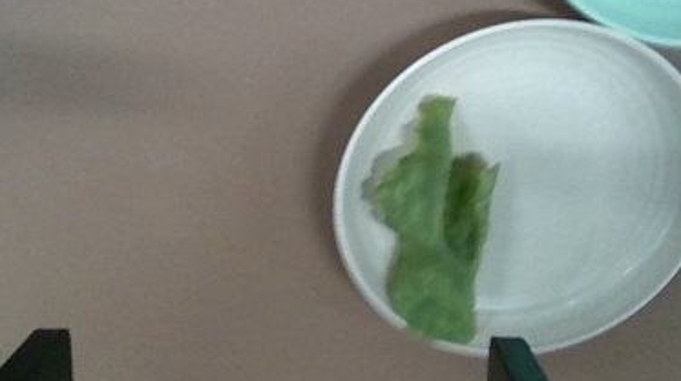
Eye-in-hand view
Q1. Up or down: which image direction moves the gripper away from the plate seen at (x=594, y=126)?
A1. Down.

Q2. Is the plate seen at (x=594, y=126) on the right-hand or left-hand side of the green wrinkled lettuce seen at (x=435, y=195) in this picture?
A2. Right.

Q3. Assuming the green wrinkled lettuce stays put, should the plate seen at (x=594, y=126) be carried down or up in the picture to reach it?
A3. Down.

